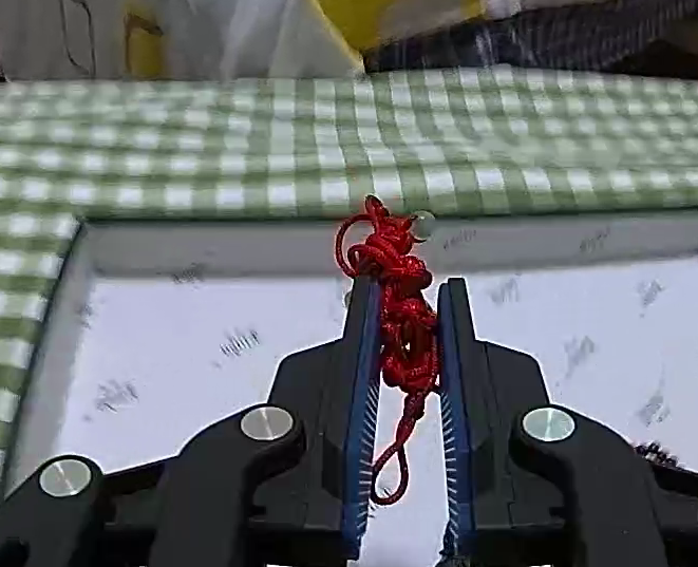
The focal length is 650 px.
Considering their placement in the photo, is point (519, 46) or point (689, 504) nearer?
point (689, 504)

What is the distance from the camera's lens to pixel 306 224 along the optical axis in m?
0.293

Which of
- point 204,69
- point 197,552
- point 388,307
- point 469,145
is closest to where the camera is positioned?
point 197,552

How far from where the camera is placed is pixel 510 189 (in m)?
0.350

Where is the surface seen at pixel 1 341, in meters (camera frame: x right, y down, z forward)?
(-0.159, 0.034, 0.269)

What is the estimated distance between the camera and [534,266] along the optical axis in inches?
12.46

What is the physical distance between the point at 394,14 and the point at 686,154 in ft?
0.885

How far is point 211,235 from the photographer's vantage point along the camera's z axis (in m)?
0.291

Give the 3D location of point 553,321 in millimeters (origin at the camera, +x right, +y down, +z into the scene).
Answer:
(94, 20, 295)

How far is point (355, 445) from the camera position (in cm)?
7.9

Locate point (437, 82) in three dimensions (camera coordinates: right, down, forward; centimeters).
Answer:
(6.9, -15.5, 48.6)

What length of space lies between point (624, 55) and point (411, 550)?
1.019 m

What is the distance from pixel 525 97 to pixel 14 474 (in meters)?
0.437

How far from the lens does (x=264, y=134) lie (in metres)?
0.409

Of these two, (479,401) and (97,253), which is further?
(97,253)

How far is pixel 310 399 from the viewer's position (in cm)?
8.9

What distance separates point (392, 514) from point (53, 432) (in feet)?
0.430

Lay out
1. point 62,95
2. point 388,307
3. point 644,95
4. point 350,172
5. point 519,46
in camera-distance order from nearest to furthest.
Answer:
1. point 388,307
2. point 350,172
3. point 62,95
4. point 644,95
5. point 519,46

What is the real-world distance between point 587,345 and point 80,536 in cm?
26.0

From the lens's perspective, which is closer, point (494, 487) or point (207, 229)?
point (494, 487)

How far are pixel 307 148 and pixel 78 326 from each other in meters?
0.186

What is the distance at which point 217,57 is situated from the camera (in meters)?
0.538

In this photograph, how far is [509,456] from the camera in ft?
0.253
